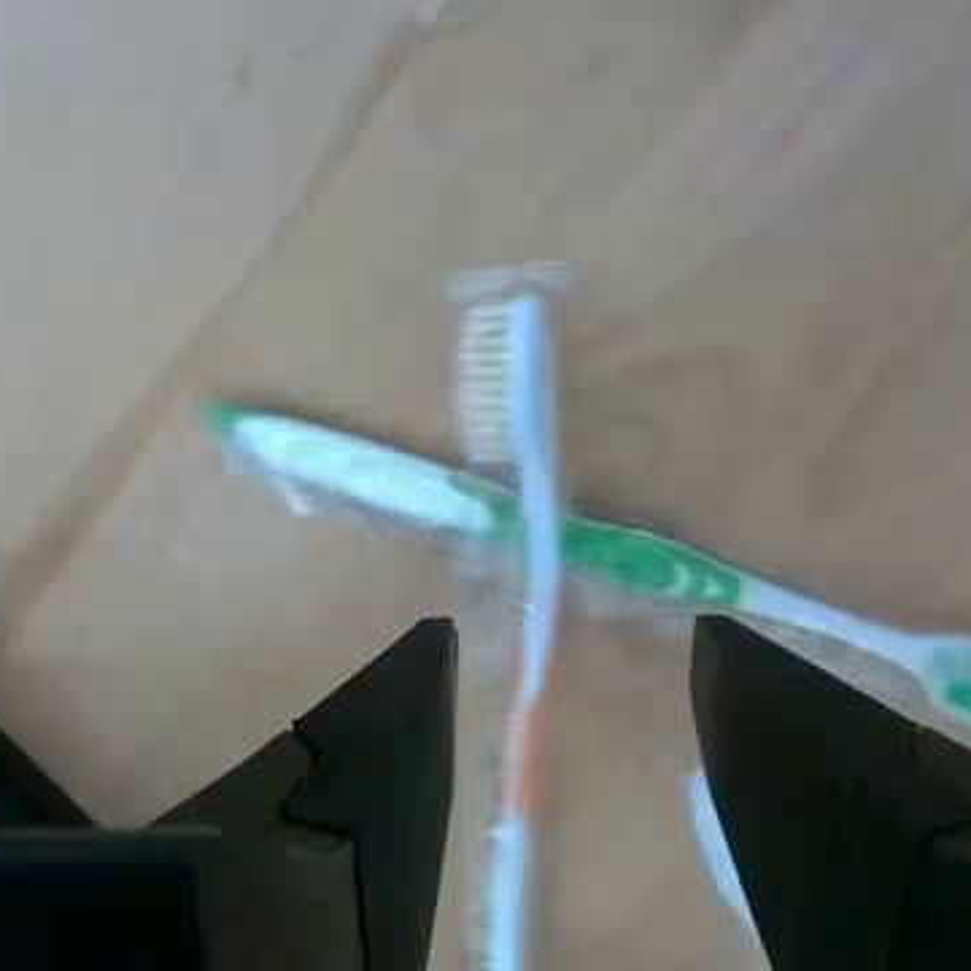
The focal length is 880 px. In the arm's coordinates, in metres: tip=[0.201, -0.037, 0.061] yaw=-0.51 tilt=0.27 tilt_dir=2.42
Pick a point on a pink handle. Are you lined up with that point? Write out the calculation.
Pink handle: at (521, 761)
Going straight down, the gripper lands at: (630, 489)
Error right in the image ≈ -0.021 m
Error up in the image ≈ -0.067 m
Image right, in the arm's axes = (cos(yaw), sin(yaw)) = (cos(-0.51), sin(-0.51)) = (0.873, -0.488)
Image up, in the arm's axes = (-sin(yaw), cos(yaw)) = (0.488, 0.873)
Move = error right × image right + error up × image up = -0.021 × (0.873, -0.488) + (-0.067) × (0.488, 0.873) = (-0.051, -0.048) m
New position = tip + move = (0.201, -0.037) + (-0.051, -0.048) = (0.150, -0.085) m
Length of the move = √((-0.051)² + (-0.048)²) = 0.070 m
Lined up (within 0.02 m)? 0.070 ≥ 0.02, so no
